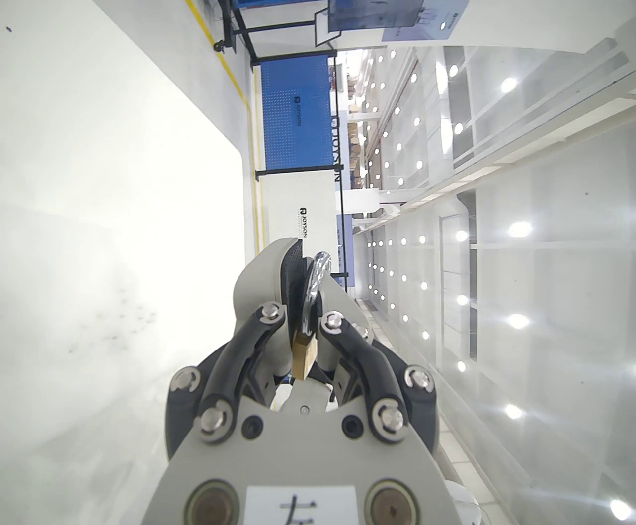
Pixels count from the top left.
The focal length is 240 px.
Comparing how far the spot at pixel (268, 195) and the spot at pixel (180, 321) are from the camera, the nearer is the spot at pixel (180, 321).
Checking the spot at pixel (484, 115) against the spot at pixel (226, 104), the one with less depth is the spot at pixel (226, 104).
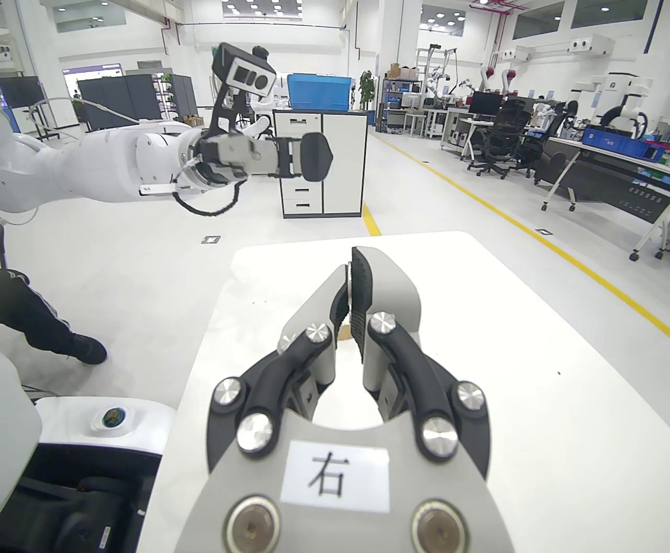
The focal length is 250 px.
Comparing how far the spot at pixel (454, 364) and the spot at pixel (135, 380) are from the camera, the nearer is the spot at pixel (454, 364).
Checking the spot at pixel (278, 223) against the spot at pixel (489, 131), the one with less depth is the spot at pixel (278, 223).
